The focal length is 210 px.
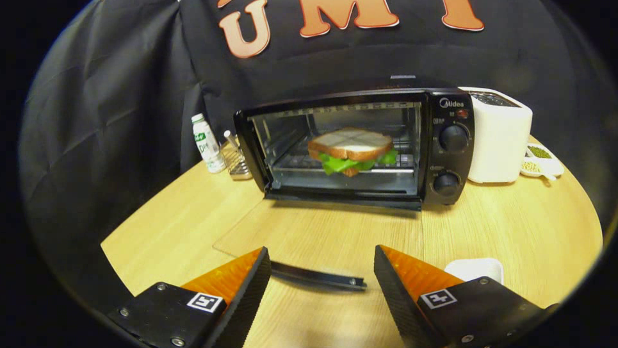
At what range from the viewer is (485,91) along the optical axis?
0.31 m

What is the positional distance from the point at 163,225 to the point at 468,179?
0.65 meters

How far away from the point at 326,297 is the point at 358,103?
0.26 metres

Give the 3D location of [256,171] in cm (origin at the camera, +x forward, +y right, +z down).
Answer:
(33.3, -8.5, -0.4)

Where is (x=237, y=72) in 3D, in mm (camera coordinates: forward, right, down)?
(765, -312, -491)

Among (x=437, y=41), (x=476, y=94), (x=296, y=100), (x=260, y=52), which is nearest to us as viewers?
(x=296, y=100)

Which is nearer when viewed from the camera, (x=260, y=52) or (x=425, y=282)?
(x=425, y=282)

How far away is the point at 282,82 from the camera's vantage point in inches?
28.66

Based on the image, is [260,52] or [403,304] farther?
[260,52]

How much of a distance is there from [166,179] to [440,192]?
42.17 inches

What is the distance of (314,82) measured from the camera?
2.242ft

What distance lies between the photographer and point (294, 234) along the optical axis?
0.30 metres

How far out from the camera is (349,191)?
0.32 meters

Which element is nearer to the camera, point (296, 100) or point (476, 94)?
point (296, 100)

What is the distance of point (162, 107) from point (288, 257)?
3.170 ft

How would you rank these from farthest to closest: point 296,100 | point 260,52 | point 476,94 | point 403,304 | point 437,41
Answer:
point 260,52 → point 437,41 → point 476,94 → point 296,100 → point 403,304

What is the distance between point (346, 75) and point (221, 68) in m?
0.57

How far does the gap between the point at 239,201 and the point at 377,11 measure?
74.3 centimetres

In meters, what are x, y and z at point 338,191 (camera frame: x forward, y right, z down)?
(0.322, 0.045, 0.032)

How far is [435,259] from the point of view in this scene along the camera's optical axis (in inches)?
8.00

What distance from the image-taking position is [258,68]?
0.72 m

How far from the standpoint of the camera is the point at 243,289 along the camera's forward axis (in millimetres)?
91

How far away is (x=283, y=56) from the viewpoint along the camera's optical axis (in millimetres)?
660
